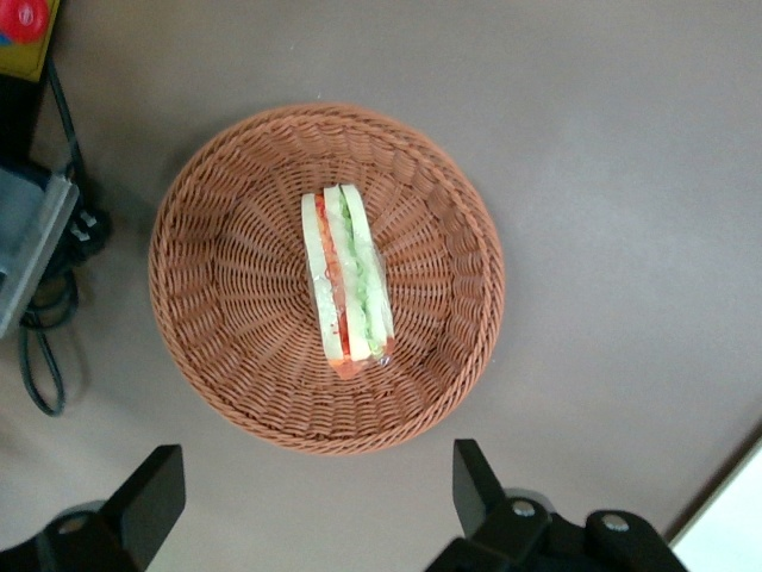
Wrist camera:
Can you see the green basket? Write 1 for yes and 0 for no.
0
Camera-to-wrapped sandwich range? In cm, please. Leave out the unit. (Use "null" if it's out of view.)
32.4
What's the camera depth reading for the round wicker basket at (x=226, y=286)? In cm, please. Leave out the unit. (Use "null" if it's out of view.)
41.9
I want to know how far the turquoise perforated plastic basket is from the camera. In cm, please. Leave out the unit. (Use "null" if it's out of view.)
null
